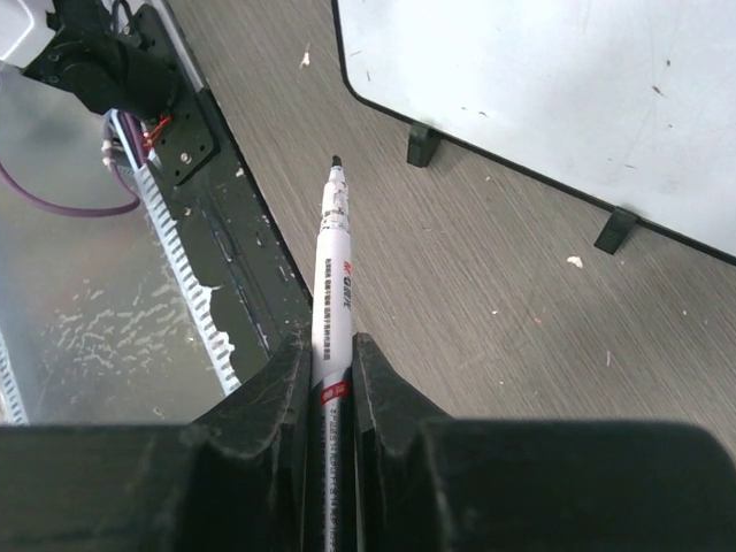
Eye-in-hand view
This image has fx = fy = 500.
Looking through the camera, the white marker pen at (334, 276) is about 5 in away.
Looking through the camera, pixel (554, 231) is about 13 in away.
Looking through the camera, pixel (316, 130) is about 17 in away.
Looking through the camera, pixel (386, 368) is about 4 in away.
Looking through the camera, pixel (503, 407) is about 14 in away.
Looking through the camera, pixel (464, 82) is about 12 in away.
